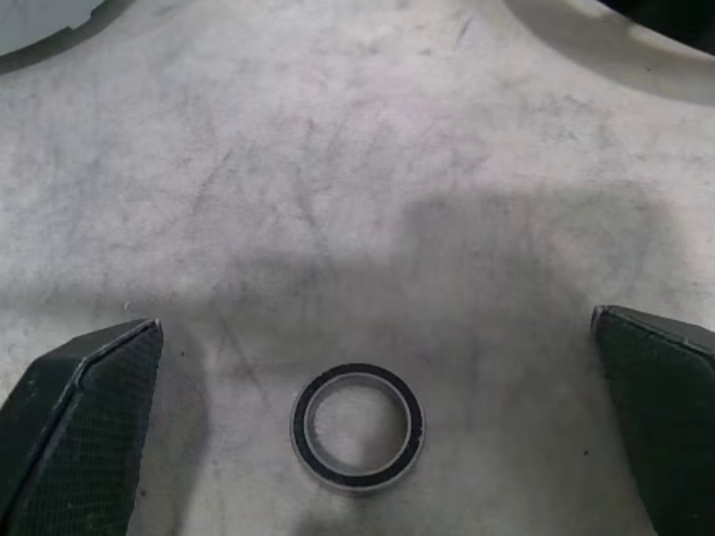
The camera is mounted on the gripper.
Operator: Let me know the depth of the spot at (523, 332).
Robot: 0.104 m
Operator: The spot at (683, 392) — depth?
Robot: 0.078 m
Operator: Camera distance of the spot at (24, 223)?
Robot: 0.113 m
